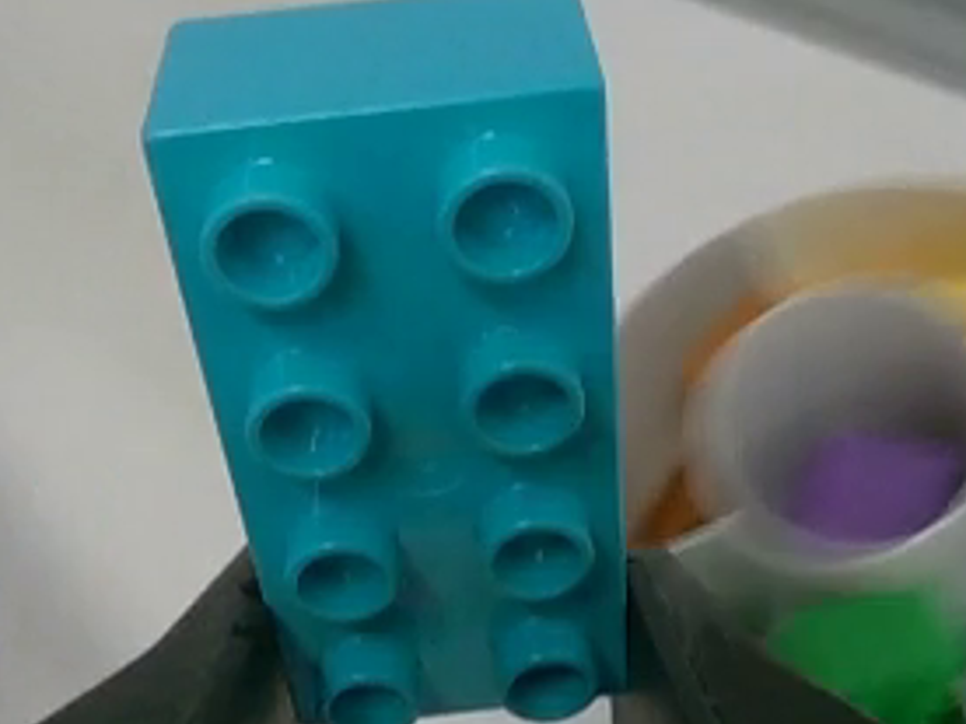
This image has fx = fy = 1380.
(1) Quick one: tapping the purple brick at x=866, y=491 to move it nearer the teal eight-stud lego at x=376, y=176. right or left side, as seen in the image?
Solution: right
(2) In a re-render with exponential distance fog, which would show weaker contrast, the purple brick at x=866, y=491 or the teal eight-stud lego at x=376, y=176?
Solution: the purple brick
(3) The arm must reach the teal eight-stud lego at x=376, y=176, starting from the purple brick at x=866, y=491; which direction across the image is that, left or right?
Solution: left
(4) If they were matching objects, which would take up more pixels in this wrist-camera shot, the purple brick at x=866, y=491 or the teal eight-stud lego at x=376, y=176?
Solution: the teal eight-stud lego
